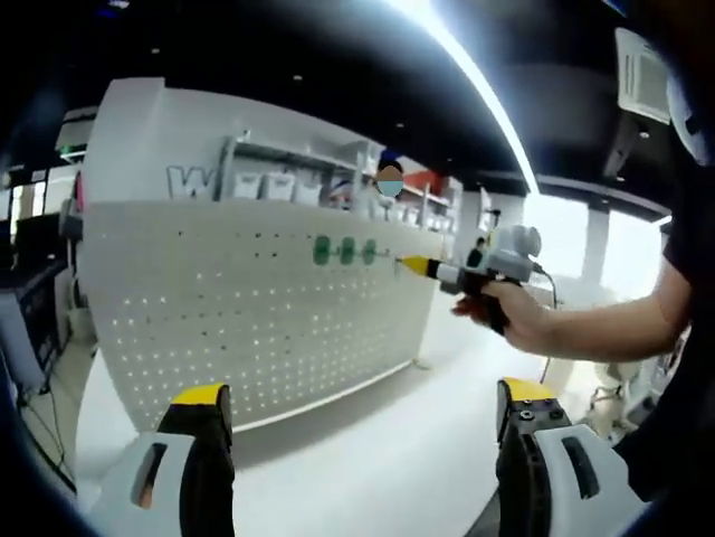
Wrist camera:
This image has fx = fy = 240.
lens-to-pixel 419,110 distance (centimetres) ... 250
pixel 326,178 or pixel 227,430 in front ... pixel 227,430
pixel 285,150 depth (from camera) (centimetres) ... 202
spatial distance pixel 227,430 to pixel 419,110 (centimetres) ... 338
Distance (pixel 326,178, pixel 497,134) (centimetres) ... 267
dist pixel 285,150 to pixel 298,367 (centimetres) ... 223
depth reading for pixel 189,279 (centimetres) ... 23
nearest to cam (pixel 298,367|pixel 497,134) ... pixel 298,367
